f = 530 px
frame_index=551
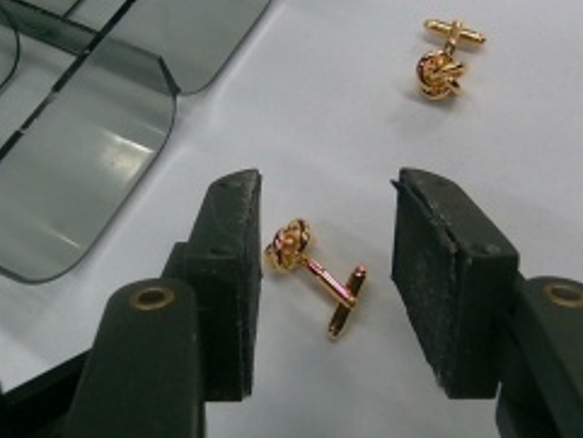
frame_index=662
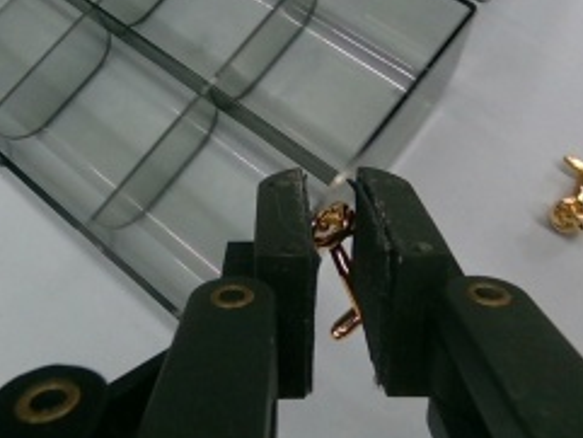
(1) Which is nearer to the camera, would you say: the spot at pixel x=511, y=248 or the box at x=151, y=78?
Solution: spot at pixel x=511, y=248
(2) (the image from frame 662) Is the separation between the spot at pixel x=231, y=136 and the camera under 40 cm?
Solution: yes
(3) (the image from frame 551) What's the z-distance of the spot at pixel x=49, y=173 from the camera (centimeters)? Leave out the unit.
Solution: 14.8
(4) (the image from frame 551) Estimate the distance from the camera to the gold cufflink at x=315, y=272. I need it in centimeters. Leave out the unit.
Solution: 12.5
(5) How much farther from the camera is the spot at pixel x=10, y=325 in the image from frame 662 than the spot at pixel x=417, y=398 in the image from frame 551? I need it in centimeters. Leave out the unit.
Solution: 8.0
